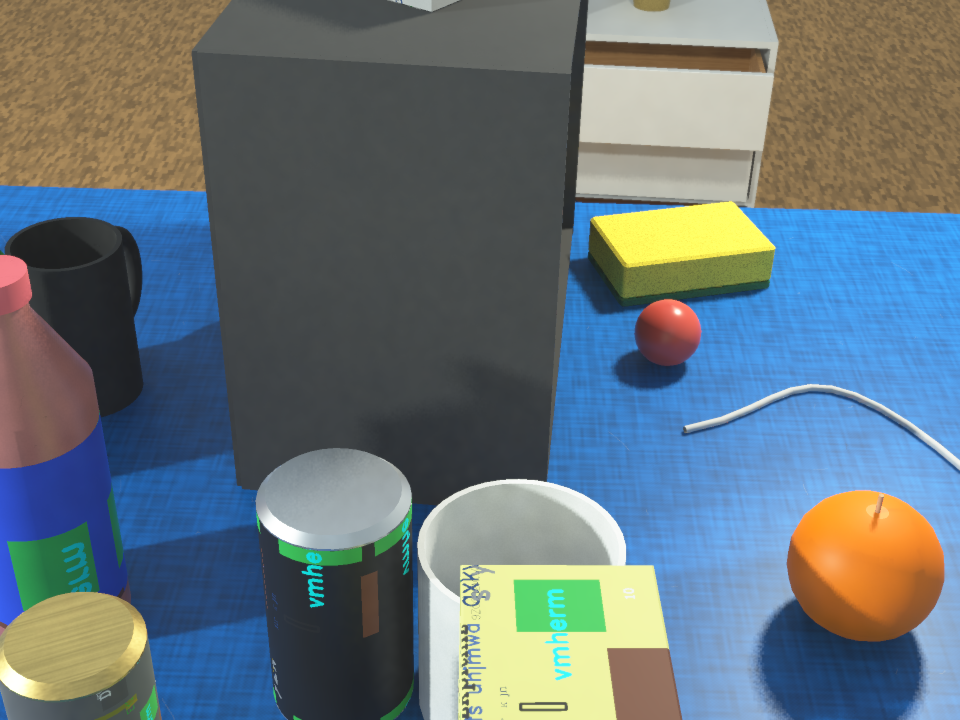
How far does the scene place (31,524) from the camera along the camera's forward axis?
600 mm

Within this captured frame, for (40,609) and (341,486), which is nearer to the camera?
(40,609)

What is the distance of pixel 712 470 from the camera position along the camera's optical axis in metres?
0.78

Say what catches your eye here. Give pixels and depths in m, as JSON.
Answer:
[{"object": "mug", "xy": [88, 297], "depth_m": 0.765}, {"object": "sponge", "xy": [679, 253], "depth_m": 0.924}]

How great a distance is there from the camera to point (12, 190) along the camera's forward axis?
105.8cm

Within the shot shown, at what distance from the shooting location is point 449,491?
740 mm

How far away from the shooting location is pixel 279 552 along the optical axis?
1.807 feet

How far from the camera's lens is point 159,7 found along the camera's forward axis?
13.809 ft

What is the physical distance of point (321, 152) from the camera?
2.080ft

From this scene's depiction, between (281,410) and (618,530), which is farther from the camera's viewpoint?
(281,410)

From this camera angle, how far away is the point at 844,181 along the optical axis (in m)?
3.26

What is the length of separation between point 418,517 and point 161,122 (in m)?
2.94

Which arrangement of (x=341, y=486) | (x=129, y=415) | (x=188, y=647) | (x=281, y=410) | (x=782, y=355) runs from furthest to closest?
1. (x=782, y=355)
2. (x=129, y=415)
3. (x=281, y=410)
4. (x=188, y=647)
5. (x=341, y=486)

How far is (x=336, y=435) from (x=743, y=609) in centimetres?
23.4

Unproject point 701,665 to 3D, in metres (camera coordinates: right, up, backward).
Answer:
(0.108, -0.149, -0.651)

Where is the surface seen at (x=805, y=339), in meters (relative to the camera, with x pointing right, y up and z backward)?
(0.219, 0.014, -0.898)

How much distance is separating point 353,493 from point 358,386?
0.15 meters

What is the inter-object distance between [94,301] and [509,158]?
0.28 metres
